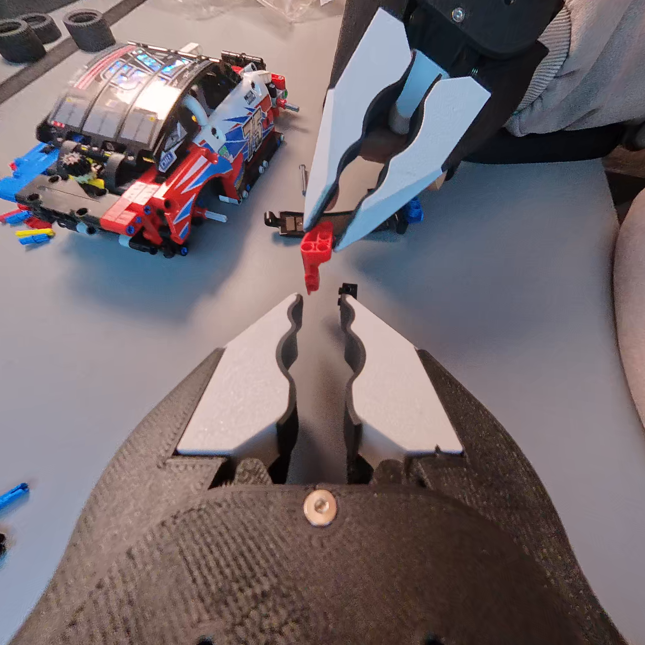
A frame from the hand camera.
[request] Depth-wise, how much farther is point (x=49, y=508) than point (x=358, y=342)?
[reply] 3.2 centimetres.
[request] Depth reading at point (x=99, y=84)?
[reply] 16.7 centimetres.
[request] I'd like to know the distance between point (x=99, y=84) and point (x=319, y=3).
[reply] 41.4 centimetres.
[request] Length of the straight line joining point (x=358, y=342) and point (x=298, y=288)?
[reply] 10.0 centimetres.
[request] Distance of point (x=554, y=448) from the lens?
[reply] 14.9 centimetres.
[request] which one closer to camera, point (x=319, y=3) or point (x=298, y=288)?
[reply] Point (x=298, y=288).
[request] How far from the camera would you say point (x=576, y=75) is?
[reply] 20.8 centimetres.
